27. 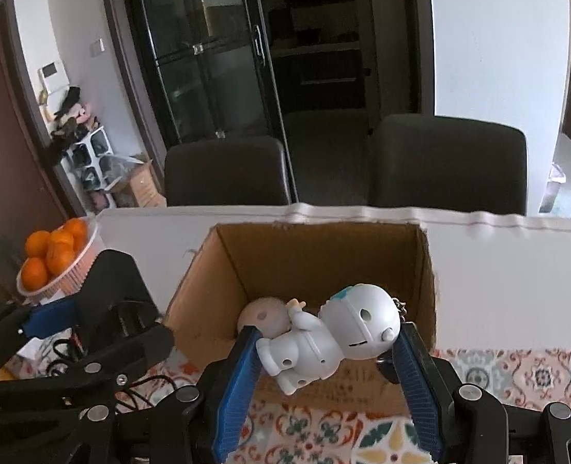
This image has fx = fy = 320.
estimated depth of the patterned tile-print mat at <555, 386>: 24.1 cm
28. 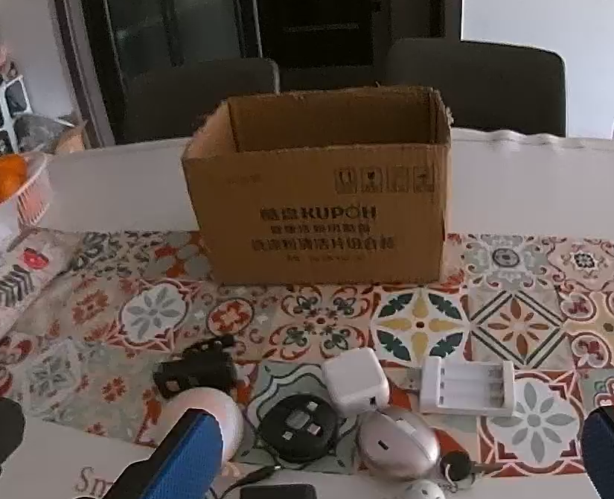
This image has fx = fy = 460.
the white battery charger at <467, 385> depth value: 33.1 cm
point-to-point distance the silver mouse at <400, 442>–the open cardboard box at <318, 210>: 20.5 cm
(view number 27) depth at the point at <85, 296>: 15.3 cm
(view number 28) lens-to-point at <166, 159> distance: 77.2 cm
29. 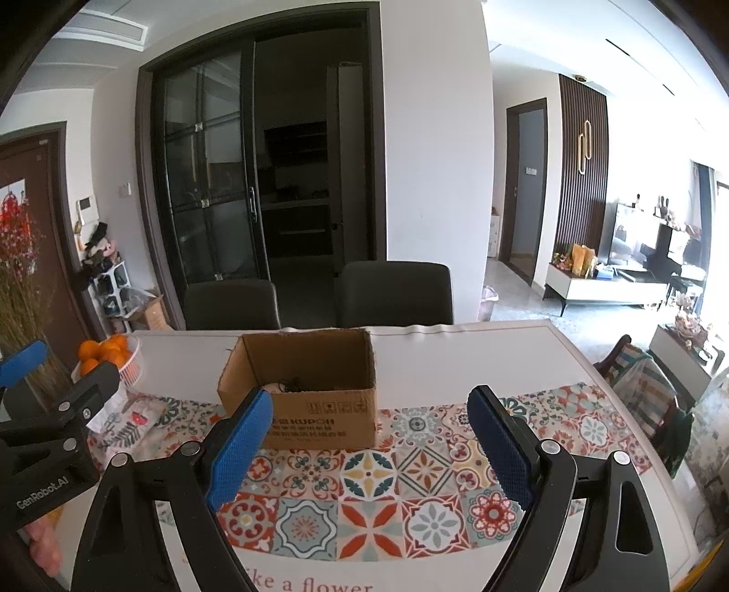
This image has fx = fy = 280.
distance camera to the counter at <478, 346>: 67.8 cm
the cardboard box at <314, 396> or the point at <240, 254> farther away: the point at <240, 254>
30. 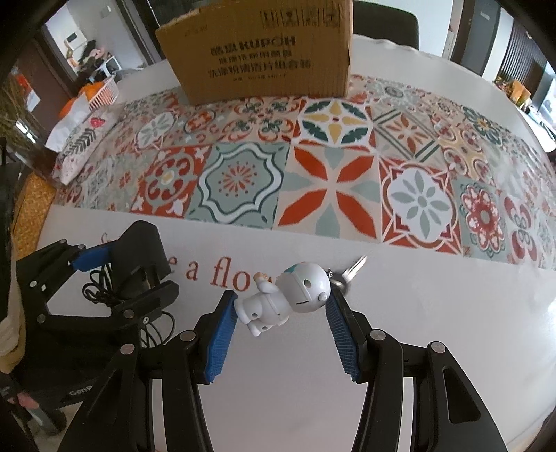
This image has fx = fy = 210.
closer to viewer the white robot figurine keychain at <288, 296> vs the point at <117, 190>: the white robot figurine keychain at <288, 296>
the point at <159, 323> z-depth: 16.2 cm
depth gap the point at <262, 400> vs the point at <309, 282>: 3.2 cm
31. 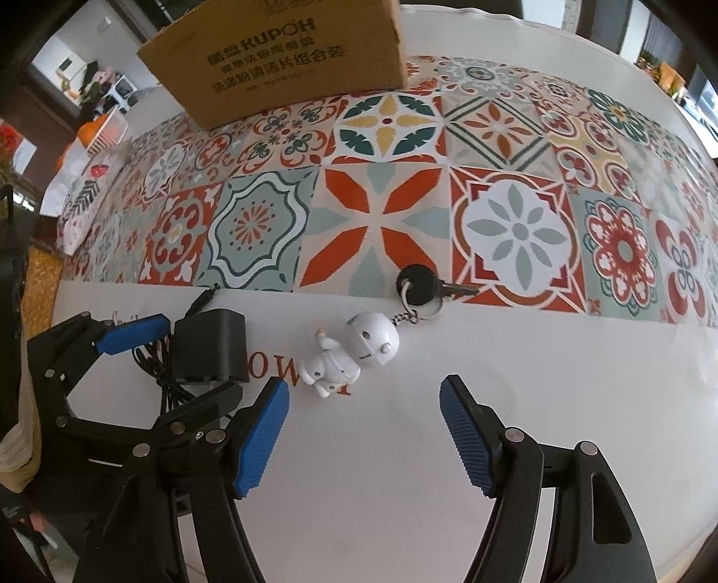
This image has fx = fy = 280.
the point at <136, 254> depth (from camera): 21.4 cm
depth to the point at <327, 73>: 17.7 cm
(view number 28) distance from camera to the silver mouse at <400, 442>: 28.0 cm
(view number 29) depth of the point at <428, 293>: 89.8 cm
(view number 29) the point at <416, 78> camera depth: 103.4 cm
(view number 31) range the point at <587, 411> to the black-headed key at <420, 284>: 12.7 cm
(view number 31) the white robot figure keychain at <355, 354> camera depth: 12.6 cm
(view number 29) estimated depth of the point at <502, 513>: 30.2 cm
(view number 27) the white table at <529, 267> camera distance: 39.0 cm
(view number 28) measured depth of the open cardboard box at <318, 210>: 39.6 cm
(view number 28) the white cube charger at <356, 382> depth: 32.8 cm
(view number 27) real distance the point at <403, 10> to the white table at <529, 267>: 125.8 cm
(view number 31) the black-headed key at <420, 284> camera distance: 14.2 cm
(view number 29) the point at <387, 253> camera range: 151.3 cm
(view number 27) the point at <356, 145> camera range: 248.3 cm
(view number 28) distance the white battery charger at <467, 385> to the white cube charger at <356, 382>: 8.9 cm
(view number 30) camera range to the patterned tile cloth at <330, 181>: 18.8 cm
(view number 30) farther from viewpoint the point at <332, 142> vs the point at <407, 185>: the point at <332, 142>
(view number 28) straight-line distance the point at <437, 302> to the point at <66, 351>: 39.1 cm
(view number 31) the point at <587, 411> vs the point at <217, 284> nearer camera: the point at <587, 411>
